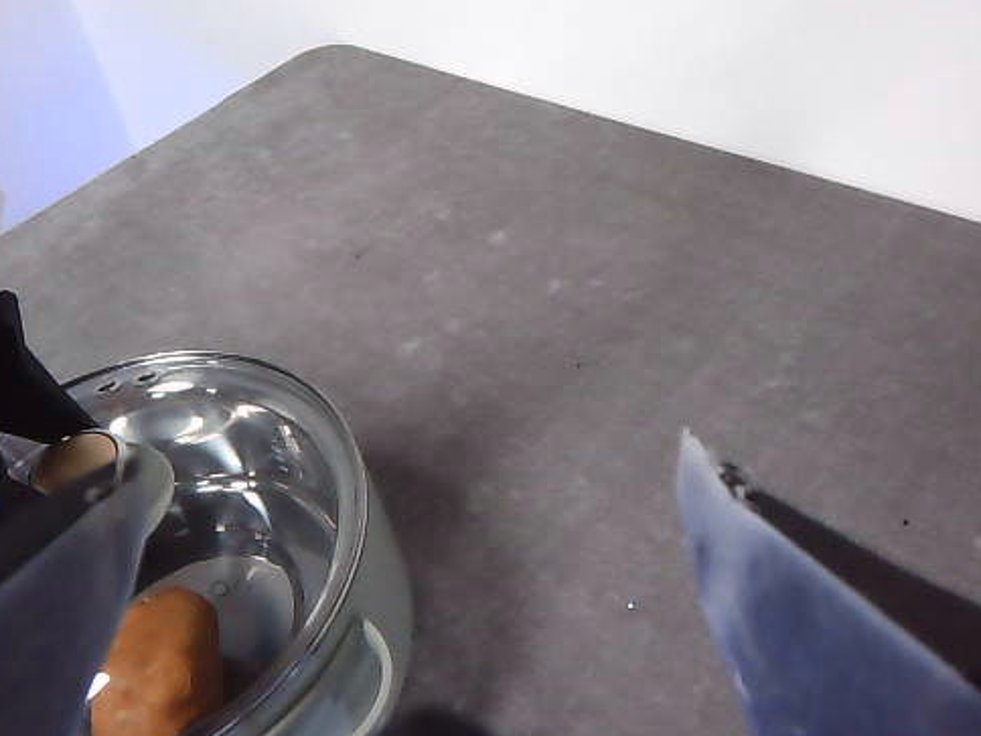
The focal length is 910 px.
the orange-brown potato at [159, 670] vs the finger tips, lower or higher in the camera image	lower
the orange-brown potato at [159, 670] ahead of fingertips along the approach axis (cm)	22
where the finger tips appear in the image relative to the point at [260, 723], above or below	above
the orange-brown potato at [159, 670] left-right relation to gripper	left
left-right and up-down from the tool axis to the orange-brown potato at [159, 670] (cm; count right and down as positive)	(-12, 24)
